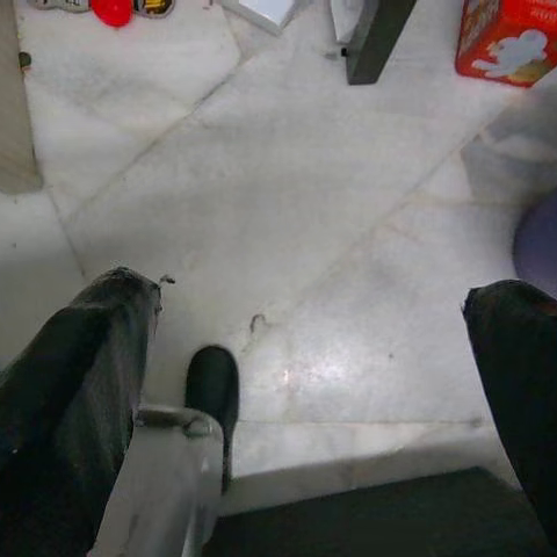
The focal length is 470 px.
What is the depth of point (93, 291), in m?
0.08
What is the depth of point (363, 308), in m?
0.65
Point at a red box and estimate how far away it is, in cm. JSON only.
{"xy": [528, 41], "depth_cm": 57.7}
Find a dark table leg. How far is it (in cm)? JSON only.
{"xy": [376, 41], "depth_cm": 56.5}
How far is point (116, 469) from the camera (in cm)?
7.8
